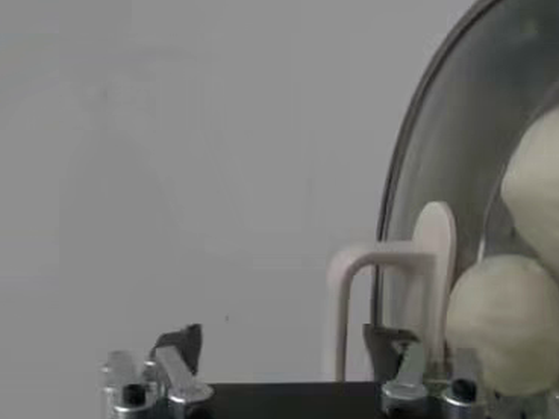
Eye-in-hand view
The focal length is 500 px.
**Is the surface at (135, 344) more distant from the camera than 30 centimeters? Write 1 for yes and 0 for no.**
1

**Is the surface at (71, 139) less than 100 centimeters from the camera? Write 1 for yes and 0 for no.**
1

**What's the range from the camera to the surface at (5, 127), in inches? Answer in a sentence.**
The estimated depth of the surface at (5, 127) from the camera is 19.5 inches.

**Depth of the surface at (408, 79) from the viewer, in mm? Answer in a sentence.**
From the lens, the surface at (408, 79) is about 531 millimeters away.

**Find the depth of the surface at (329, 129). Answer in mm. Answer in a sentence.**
The camera sees the surface at (329, 129) at a depth of 525 millimeters.

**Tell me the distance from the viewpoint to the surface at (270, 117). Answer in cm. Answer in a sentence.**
Seen from the camera, the surface at (270, 117) lies at a depth of 51.9 centimeters.

